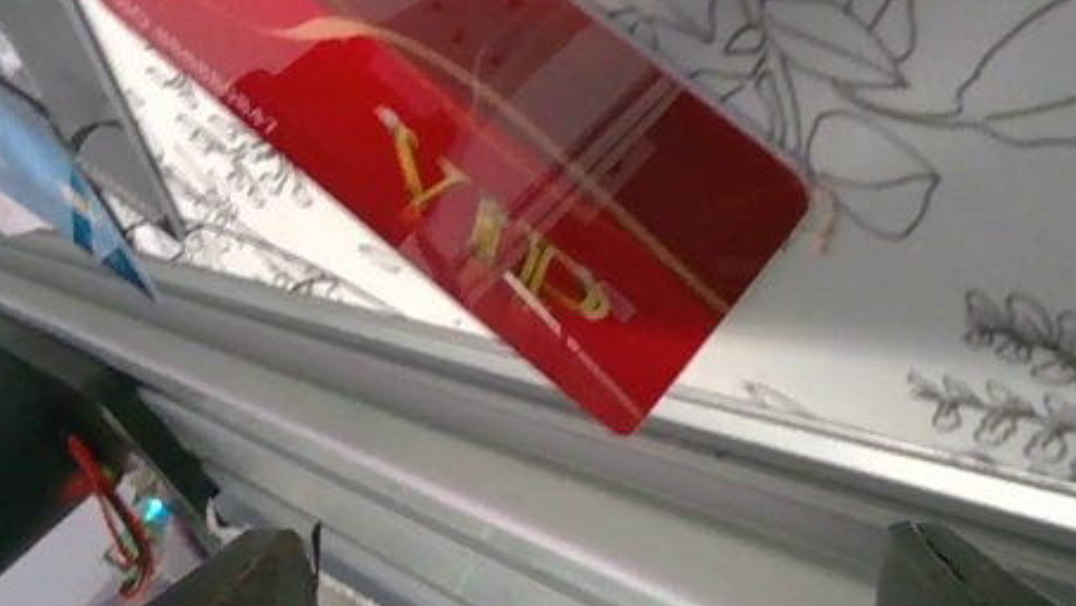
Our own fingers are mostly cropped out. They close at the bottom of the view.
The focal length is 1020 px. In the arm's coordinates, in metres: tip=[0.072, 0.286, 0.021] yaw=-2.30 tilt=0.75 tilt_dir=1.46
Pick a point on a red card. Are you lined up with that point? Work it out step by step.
Red card: at (559, 181)
Spot straight below the gripper: (702, 464)
Gap right in the picture ~ -0.017 m
Gap up in the picture ~ 0.031 m
Picture right, in the arm's axes = (cos(yaw), sin(yaw)) = (cos(-2.30), sin(-2.30)) = (-0.666, -0.746)
Picture up, in the arm's axes = (-sin(yaw), cos(yaw)) = (0.746, -0.666)
Move = gap right * picture right + gap up * picture up = -0.017 * (-0.666, -0.746) + 0.031 * (0.746, -0.666) = (0.034, -0.008) m
Target = tip + move = (0.072, 0.286) + (0.034, -0.008) = (0.106, 0.278) m
Length of the move = sqrt(0.034**2 + (-0.008)**2) = 0.035 m
Lined up (within 0.02 m)? 0.035 >= 0.02, so no
